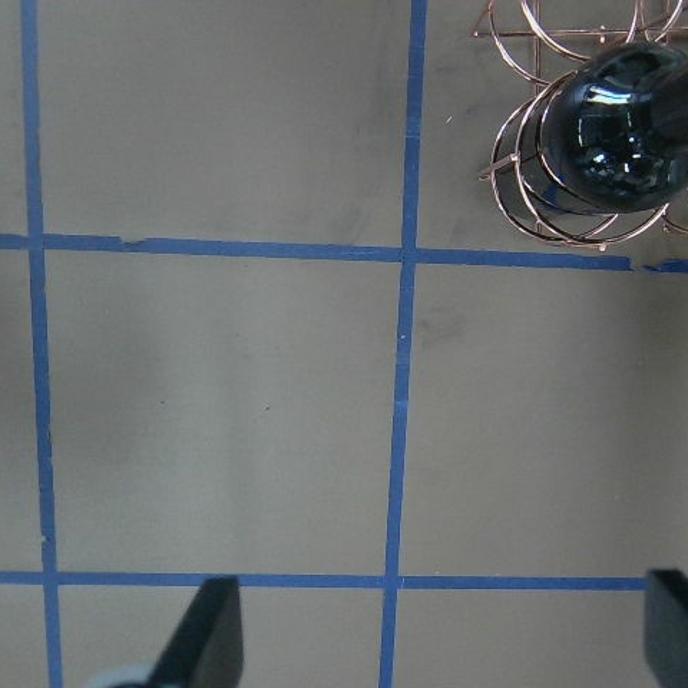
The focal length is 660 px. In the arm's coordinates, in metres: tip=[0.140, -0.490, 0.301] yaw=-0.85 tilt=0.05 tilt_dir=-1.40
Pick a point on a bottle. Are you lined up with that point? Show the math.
Bottle: at (629, 132)
Going straight down, the gripper lands at: (387, 376)
Offset right in the image ≈ 0.092 m
Offset up in the image ≈ 0.129 m
Image right, in the arm's axes = (cos(yaw), sin(yaw)) = (cos(-0.85), sin(-0.85)) = (0.660, -0.751)
Image up, in the arm's axes = (-sin(yaw), cos(yaw)) = (0.751, 0.660)
Move = offset right × image right + offset up × image up = 0.092 × (0.660, -0.751) + 0.129 × (0.751, 0.660) = (0.158, 0.016) m
Goal = tip + move = (0.140, -0.490) + (0.158, 0.016) = (0.298, -0.474) m
Distance to move = √(0.158² + 0.016²) = 0.159 m
Lined up (within 0.02 m)? 0.159 ≥ 0.02, so no
